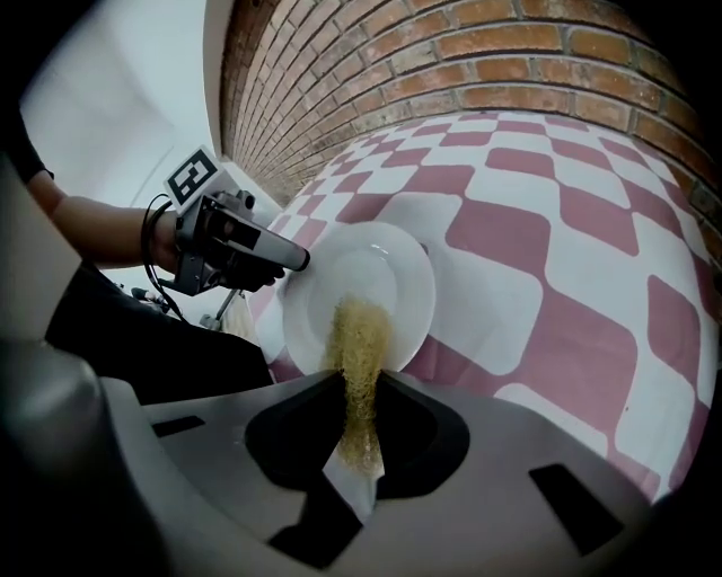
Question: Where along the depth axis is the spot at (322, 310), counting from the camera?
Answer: Roughly 0.171m

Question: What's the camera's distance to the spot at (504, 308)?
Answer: Roughly 0.090m

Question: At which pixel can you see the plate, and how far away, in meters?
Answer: (388, 271), 0.149m

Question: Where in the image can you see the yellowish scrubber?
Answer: (359, 333)

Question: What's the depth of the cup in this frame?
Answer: I'd need a view that shows the cup, and this one doesn't.

